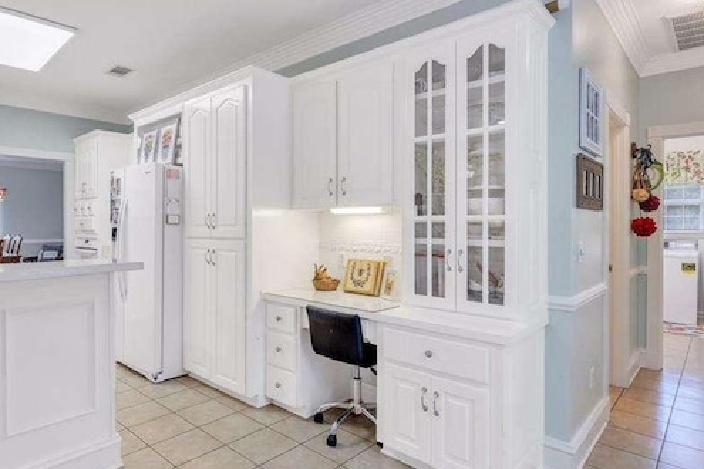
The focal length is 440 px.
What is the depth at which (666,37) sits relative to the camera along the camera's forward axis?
3.50m

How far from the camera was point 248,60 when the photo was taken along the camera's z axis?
389 cm

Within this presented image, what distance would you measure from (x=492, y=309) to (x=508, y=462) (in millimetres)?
673

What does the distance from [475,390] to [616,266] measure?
230 cm

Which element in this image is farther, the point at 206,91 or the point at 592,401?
the point at 206,91

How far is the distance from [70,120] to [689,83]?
6470 millimetres

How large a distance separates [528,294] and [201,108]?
8.87 feet

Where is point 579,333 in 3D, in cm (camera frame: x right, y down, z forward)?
(124, 54, 251)

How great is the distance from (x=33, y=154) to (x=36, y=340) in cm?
389

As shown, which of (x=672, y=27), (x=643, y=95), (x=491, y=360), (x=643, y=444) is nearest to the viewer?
(x=491, y=360)

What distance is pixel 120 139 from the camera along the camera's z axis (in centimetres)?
496

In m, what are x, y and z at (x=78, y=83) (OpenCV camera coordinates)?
(-2.85, -1.58, 4.35)

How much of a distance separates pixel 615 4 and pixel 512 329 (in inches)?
90.7

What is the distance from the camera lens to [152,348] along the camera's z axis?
349 cm

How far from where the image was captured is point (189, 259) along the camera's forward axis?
3.53 metres

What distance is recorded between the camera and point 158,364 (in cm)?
349

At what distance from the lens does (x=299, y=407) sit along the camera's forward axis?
293 cm

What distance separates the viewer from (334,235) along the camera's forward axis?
133 inches

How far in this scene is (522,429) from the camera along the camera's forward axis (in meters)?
2.21

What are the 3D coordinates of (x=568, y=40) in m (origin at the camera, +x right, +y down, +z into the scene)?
(1.13, -1.02, 2.32)

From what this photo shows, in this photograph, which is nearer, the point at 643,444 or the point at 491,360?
the point at 491,360

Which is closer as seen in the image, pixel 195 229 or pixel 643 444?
pixel 643 444

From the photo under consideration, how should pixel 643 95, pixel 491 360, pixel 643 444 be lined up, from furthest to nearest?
pixel 643 95 → pixel 643 444 → pixel 491 360
